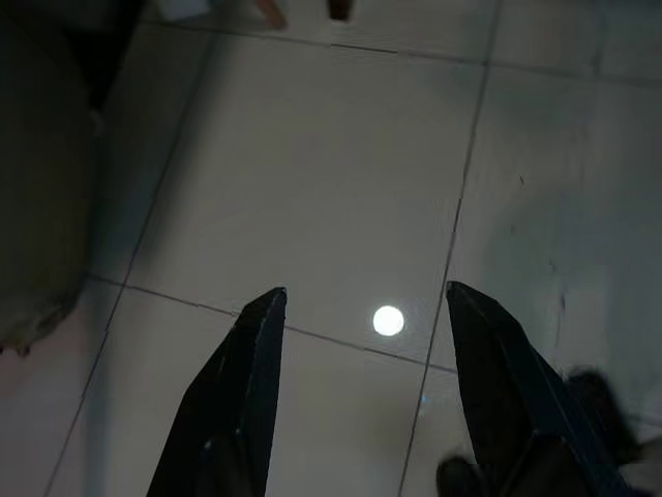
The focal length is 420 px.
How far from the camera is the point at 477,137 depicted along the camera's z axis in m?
0.788

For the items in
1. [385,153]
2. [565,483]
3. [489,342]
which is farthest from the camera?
[385,153]

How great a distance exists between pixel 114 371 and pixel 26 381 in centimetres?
19.2

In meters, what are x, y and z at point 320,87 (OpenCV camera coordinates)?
(-0.030, -0.328, 0.870)

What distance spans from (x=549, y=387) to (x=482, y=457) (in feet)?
0.067

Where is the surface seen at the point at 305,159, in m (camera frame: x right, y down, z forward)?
(-0.057, -0.171, 0.832)

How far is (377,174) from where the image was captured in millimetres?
801

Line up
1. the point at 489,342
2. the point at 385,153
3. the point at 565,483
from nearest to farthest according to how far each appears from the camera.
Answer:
the point at 565,483 → the point at 489,342 → the point at 385,153

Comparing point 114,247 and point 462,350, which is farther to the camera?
point 114,247

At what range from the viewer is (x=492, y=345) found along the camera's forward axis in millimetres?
84

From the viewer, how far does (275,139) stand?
0.856 meters

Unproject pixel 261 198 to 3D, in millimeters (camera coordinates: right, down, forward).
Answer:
(-144, -95, 827)

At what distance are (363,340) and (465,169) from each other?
358 millimetres

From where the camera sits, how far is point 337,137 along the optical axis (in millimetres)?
834

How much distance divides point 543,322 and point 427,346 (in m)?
0.186

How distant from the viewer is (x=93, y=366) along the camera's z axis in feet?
2.650

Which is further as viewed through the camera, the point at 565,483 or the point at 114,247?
the point at 114,247

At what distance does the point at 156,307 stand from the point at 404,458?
1.712 ft

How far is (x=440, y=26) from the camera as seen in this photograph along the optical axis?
87.1 cm

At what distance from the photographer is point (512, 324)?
8.8cm

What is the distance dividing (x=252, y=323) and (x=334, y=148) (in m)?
0.768

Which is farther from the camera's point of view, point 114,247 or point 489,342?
point 114,247

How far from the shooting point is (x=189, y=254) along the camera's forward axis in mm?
825
